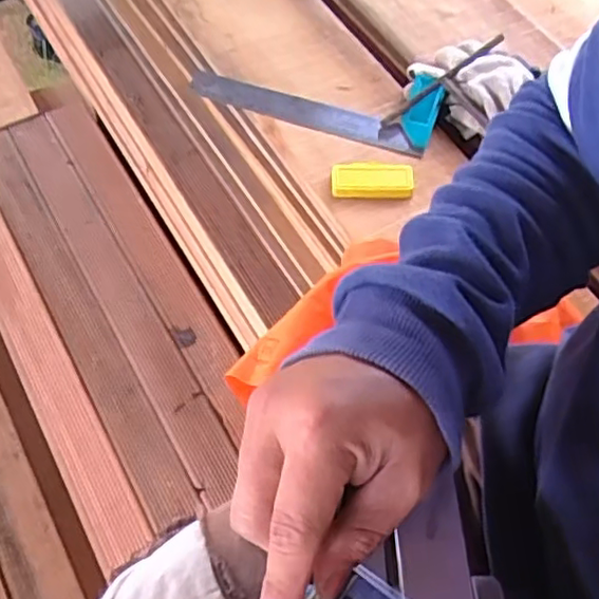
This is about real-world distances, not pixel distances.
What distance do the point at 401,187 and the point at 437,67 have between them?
18.4 cm

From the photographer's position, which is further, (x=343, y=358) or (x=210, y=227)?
(x=210, y=227)

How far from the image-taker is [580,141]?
351mm

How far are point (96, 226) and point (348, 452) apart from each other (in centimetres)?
97.2

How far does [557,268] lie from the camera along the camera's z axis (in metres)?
0.351

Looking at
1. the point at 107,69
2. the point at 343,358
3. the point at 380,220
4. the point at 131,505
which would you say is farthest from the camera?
the point at 107,69

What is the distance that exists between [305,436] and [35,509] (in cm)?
75.0

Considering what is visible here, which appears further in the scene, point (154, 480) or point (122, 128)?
point (122, 128)

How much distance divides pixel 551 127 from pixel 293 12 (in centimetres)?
64.1

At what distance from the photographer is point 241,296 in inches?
36.40

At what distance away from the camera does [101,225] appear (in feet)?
3.732

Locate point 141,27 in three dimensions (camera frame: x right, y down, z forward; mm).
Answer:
(-239, -413, 1080)

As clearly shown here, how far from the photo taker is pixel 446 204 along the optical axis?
35.0 cm

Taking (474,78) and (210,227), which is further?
(210,227)

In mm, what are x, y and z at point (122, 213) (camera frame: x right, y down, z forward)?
(-294, -140, 1157)

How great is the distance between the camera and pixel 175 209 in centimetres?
104.2

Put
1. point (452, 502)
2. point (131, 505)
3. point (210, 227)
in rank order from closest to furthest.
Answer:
point (452, 502), point (131, 505), point (210, 227)

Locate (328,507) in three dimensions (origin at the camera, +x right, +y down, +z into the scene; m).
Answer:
(0.011, 0.078, 0.242)

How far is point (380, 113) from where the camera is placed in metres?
0.817

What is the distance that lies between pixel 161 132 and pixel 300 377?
90.0 cm

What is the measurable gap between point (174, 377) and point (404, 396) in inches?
29.56

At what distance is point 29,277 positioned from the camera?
1.072 meters

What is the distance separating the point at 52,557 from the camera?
0.845 m
